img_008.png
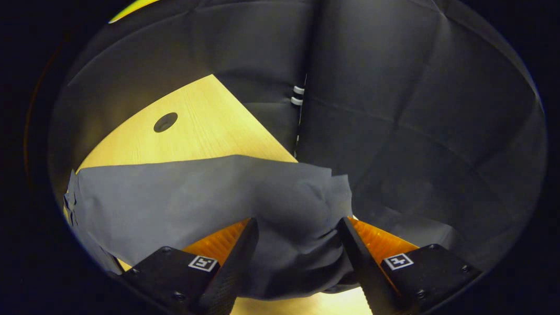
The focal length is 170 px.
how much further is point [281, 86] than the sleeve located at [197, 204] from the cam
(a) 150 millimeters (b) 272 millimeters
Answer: (b)
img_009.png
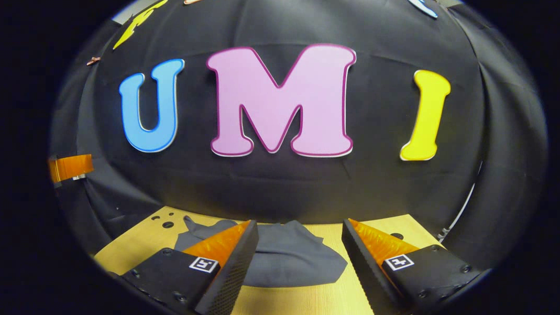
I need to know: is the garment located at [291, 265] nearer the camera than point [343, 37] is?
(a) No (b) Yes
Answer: (a)
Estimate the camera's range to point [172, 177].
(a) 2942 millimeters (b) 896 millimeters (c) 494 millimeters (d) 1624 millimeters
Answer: (c)
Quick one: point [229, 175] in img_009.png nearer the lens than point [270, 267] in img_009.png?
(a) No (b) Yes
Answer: (a)
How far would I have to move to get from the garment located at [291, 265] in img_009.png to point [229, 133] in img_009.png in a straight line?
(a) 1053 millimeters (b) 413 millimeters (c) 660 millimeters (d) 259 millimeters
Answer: (b)
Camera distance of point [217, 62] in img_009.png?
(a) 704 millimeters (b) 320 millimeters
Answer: (b)
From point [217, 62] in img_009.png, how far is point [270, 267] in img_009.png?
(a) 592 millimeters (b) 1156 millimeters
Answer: (a)
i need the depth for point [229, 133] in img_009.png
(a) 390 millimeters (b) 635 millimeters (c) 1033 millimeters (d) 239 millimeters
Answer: (a)
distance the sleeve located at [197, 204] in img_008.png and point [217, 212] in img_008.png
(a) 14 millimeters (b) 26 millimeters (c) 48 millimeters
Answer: (b)
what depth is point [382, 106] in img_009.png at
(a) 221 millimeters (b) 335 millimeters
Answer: (b)
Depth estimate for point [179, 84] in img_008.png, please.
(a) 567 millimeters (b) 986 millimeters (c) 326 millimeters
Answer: (c)
